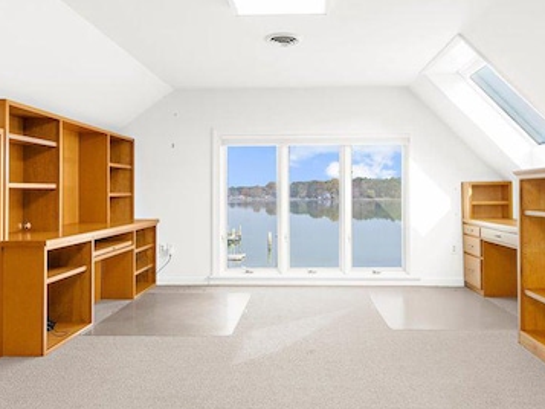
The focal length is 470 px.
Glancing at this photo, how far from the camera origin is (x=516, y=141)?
16.8 feet

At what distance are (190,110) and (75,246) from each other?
8.52 ft

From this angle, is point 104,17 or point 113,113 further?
point 113,113

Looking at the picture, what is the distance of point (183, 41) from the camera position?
13.9ft

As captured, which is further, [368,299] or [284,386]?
[368,299]

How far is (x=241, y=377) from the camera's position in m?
3.06

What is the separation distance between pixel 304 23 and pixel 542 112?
86.7 inches

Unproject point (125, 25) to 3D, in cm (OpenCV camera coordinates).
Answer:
(-116, -143, 379)

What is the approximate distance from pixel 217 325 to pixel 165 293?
1613mm

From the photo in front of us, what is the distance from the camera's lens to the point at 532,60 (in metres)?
3.49

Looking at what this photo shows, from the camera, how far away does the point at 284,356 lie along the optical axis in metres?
3.44

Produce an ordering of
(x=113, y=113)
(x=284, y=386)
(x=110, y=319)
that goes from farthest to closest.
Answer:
(x=113, y=113) → (x=110, y=319) → (x=284, y=386)

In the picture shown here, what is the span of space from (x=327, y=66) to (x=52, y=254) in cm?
330

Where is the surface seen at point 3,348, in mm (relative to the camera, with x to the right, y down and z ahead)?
(-1927, 1035, 3516)

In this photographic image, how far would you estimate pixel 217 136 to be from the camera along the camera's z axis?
6173 millimetres

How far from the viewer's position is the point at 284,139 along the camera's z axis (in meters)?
6.13

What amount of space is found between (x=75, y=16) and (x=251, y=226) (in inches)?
137

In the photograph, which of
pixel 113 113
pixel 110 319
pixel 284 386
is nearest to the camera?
pixel 284 386

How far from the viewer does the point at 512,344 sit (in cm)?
365

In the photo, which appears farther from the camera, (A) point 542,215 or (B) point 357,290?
(B) point 357,290

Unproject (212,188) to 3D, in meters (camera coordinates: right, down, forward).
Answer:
(-0.76, -0.21, 6.18)

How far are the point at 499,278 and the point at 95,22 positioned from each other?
4.85 metres

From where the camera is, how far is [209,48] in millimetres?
4403
